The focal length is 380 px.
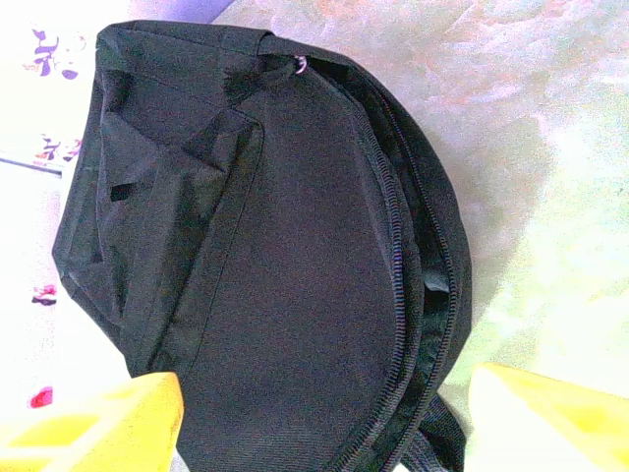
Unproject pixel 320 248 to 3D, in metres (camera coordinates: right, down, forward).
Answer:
(0.002, 0.006, 0.213)

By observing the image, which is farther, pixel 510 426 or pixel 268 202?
pixel 268 202

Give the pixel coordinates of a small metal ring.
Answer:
(298, 65)

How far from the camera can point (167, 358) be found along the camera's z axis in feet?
1.014

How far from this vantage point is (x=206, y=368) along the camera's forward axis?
0.278 metres

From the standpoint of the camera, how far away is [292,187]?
235mm

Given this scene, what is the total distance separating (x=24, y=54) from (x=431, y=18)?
50.0 cm

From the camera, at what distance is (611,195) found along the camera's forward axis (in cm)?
18.4

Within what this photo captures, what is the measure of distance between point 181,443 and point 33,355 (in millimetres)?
539

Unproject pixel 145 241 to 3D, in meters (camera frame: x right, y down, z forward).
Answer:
(-0.125, 0.003, 0.277)

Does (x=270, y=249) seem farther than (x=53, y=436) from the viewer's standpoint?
Yes

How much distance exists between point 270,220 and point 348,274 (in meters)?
0.075

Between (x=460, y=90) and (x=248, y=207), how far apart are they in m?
0.157

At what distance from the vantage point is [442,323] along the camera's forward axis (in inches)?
6.47

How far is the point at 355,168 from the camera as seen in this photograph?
0.641 ft

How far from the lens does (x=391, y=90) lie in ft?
0.883

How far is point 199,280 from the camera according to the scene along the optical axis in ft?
0.947

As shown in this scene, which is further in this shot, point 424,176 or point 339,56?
point 339,56
